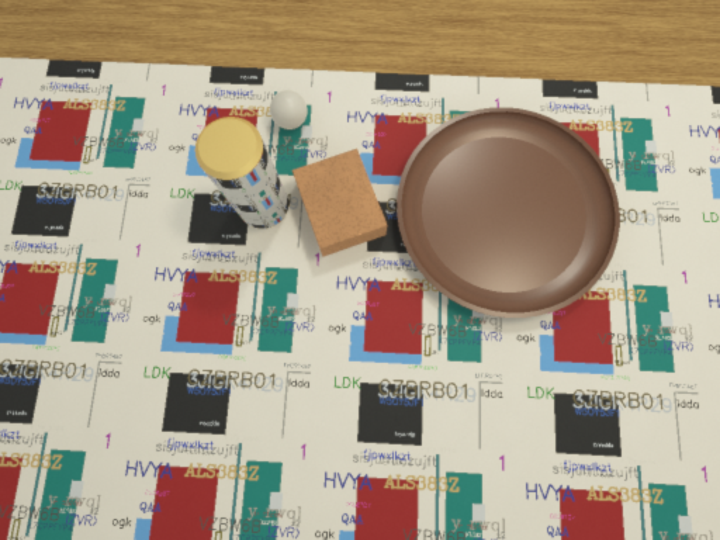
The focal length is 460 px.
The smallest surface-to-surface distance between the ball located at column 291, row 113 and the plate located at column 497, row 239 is 11.8 cm.
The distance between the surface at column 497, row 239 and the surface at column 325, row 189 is 18.2 cm.
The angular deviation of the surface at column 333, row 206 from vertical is 90 deg.
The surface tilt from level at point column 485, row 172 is 0 deg.
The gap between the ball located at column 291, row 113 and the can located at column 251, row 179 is 5.7 cm.
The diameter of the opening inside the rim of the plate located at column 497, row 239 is 21.4 cm.
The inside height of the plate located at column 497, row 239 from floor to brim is 1.4 cm.
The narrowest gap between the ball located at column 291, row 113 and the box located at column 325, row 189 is 5.3 cm.
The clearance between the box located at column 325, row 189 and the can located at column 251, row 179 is 1.3 cm.
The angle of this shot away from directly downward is 12 deg.
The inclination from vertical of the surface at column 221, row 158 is 90 deg.
